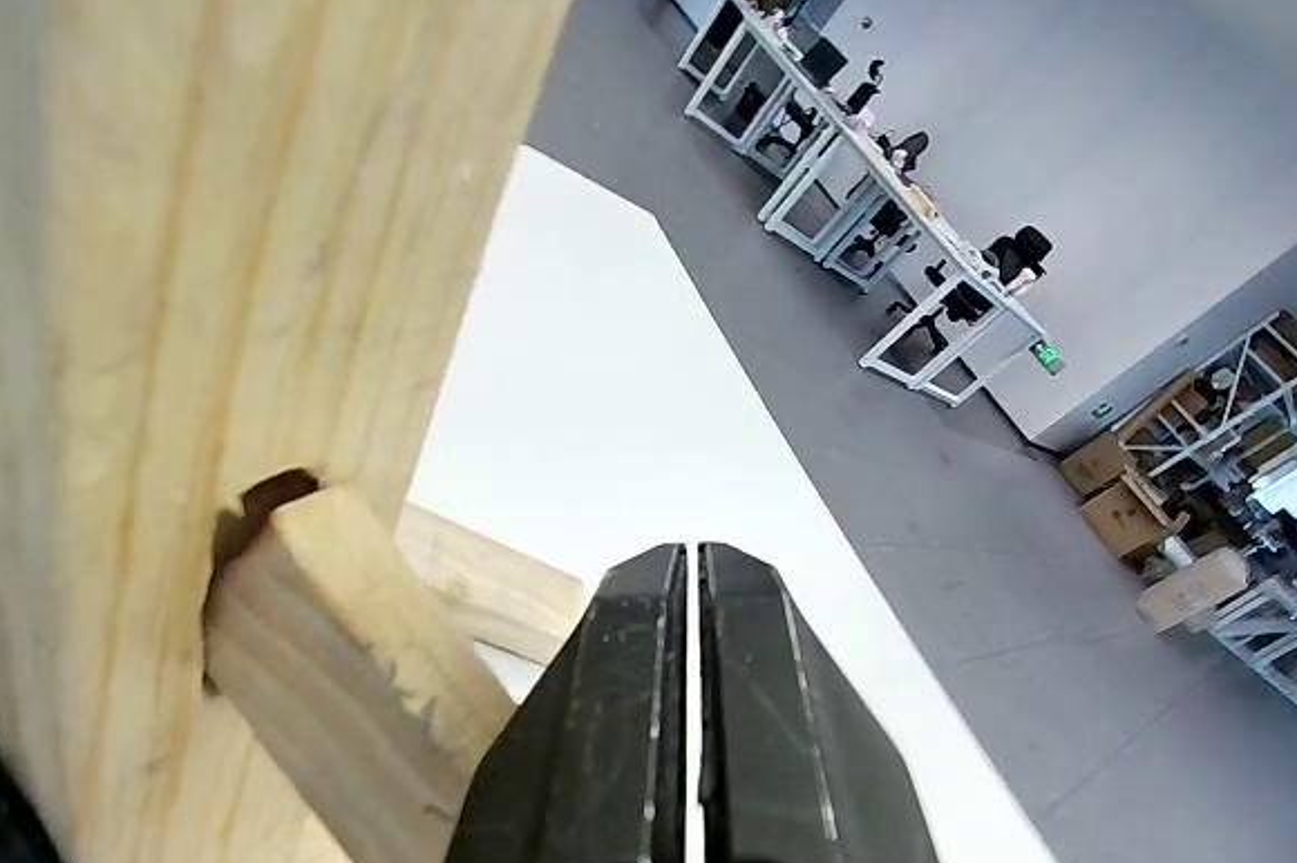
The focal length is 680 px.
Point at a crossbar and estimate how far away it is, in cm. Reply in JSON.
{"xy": [352, 685], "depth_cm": 7.6}
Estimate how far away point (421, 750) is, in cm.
7.5
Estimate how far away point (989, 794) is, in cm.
41.0
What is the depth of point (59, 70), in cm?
5.5
